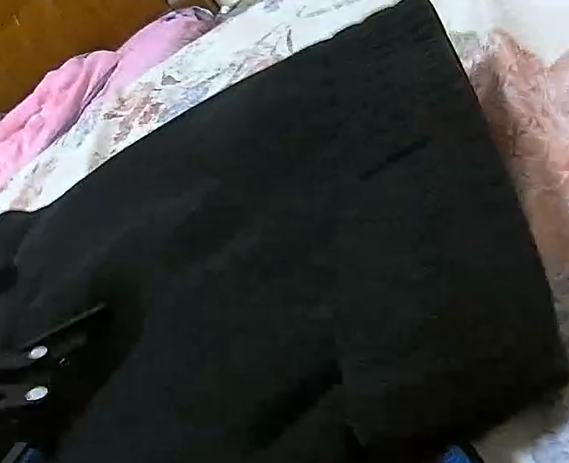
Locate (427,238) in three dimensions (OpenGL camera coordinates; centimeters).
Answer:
(4.0, -0.1, -13.8)

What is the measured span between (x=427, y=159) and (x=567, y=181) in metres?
0.049

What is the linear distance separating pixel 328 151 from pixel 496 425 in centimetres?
11.6

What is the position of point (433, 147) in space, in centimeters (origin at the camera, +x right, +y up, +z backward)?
(4.8, 2.8, -16.0)

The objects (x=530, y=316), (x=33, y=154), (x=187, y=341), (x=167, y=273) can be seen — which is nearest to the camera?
(x=530, y=316)

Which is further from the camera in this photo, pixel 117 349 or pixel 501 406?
pixel 117 349

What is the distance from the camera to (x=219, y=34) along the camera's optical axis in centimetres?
48.2

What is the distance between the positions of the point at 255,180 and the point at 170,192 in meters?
0.054

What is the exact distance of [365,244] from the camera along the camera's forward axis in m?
0.152

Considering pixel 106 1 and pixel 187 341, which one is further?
pixel 106 1

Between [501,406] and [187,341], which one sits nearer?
[501,406]

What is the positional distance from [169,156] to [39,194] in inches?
11.42

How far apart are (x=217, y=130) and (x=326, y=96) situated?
0.061 metres

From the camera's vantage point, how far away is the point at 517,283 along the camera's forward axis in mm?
114

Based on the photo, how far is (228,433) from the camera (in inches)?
5.48

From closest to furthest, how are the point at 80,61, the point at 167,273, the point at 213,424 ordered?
the point at 213,424, the point at 167,273, the point at 80,61

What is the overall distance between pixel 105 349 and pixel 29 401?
4.2cm

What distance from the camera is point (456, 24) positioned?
0.831 ft

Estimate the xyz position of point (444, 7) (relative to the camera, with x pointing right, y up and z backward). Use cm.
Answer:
(9.6, 13.7, -27.4)

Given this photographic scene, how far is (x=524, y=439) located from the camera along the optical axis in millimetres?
107

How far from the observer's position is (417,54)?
19.3 centimetres

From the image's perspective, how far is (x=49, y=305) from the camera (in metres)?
0.249

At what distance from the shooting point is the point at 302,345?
0.474 feet
